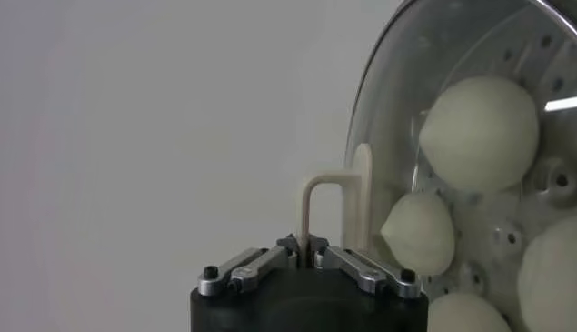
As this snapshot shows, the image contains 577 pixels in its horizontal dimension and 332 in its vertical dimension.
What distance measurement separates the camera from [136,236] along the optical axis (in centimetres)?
48.6

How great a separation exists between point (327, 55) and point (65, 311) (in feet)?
1.964

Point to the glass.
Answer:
[424,52]

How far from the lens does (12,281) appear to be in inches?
18.38

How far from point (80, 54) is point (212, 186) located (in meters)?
0.270

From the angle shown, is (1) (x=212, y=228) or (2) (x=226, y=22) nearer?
(2) (x=226, y=22)

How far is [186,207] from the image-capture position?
0.488 meters

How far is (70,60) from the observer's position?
430mm

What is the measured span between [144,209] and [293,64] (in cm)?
33.2

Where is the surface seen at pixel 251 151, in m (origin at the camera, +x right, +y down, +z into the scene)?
(-0.061, -0.023, 0.487)

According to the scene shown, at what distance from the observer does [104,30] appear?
43.1cm

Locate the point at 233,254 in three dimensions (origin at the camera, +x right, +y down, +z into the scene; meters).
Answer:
(-0.092, 0.149, 0.503)

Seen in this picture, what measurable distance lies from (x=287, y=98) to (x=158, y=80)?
19.7 centimetres

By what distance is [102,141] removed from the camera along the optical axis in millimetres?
450

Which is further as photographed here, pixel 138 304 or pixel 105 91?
pixel 138 304

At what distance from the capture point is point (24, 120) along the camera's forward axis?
43.4cm

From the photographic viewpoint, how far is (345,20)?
1.531 ft
